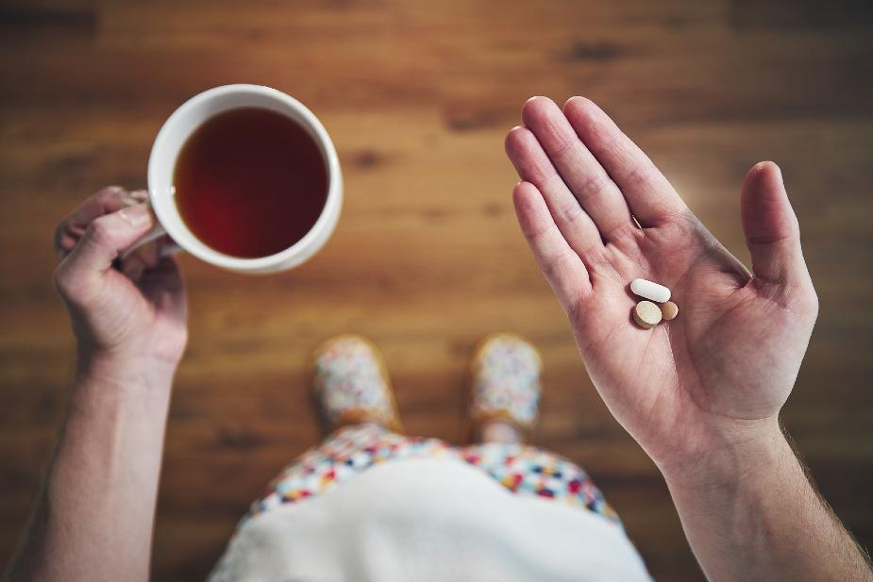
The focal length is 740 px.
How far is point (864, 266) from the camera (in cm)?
109.5
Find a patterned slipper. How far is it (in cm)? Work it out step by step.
Pixel: (505, 382)
Edge pixels: (501, 420), (508, 333)
Size in pixels = √((508 - 501)² + (420 - 333)²) = 87 px
Actual size ≈ 12.5 cm
Distance = focal length · actual size / size in pixels = 740 · 12.5 / 87 = 106.3 cm
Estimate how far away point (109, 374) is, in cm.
70.7
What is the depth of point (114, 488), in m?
0.70
